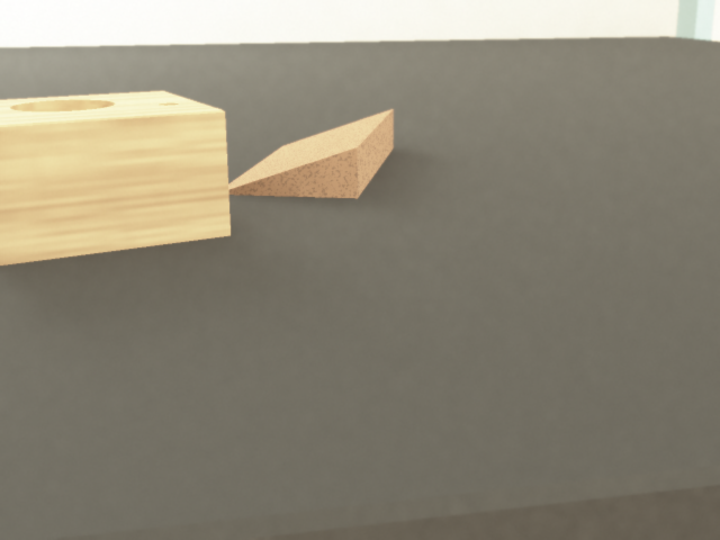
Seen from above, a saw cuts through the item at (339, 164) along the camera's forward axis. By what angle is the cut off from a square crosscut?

about 81°

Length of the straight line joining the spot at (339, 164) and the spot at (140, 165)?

about 8.1 cm

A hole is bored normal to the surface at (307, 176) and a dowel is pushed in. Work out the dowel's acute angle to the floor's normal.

about 90°

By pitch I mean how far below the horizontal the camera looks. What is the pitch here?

about 17°

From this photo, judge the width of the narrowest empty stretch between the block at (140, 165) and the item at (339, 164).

about 1.5 cm

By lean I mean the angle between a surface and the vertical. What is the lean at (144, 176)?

about 0°

